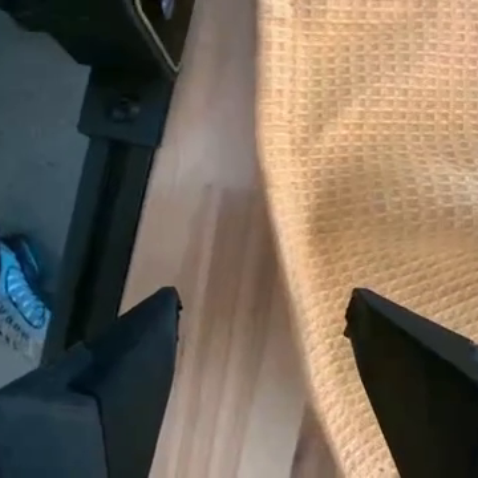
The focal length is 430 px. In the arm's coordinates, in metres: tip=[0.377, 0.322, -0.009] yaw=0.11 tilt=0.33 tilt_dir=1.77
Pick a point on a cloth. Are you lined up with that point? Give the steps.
Cloth: pixel (460, 113)
Where the gripper would land: (274, 299)
Offset right in the picture ~ 0.055 m
Offset up in the picture ~ 0.055 m
Picture right, in the arm's axes = (cos(yaw), sin(yaw)) = (cos(0.11), sin(0.11)) = (0.994, 0.110)
Picture up, in the arm's axes = (-sin(yaw), cos(yaw)) = (-0.110, 0.994)
Move = offset right * picture right + offset up * picture up = 0.055 * (0.994, 0.110) + 0.055 * (-0.110, 0.994) = (0.049, 0.061) m
Goal = tip + move = (0.377, 0.322) + (0.049, 0.061) = (0.426, 0.383) m
Length of the move = sqrt(0.049**2 + 0.061**2) = 0.078 m
Lined up (within 0.02 m)? 0.078 >= 0.02, so no
